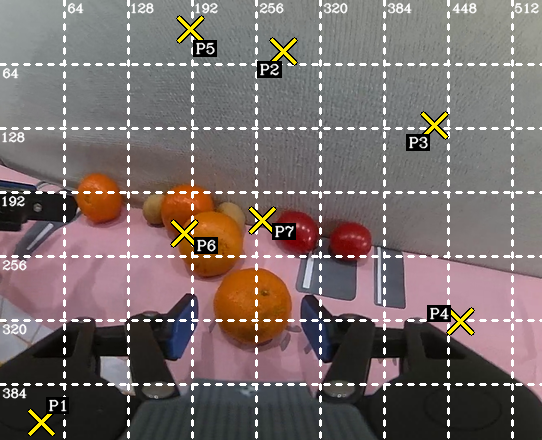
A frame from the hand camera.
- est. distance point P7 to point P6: 7.1 centimetres
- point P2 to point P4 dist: 22.4 centimetres
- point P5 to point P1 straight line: 21.5 centimetres
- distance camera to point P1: 3.4 centimetres
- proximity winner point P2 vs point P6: Point P2
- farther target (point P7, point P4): Point P7
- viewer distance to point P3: 17.3 centimetres
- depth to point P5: 17.3 centimetres
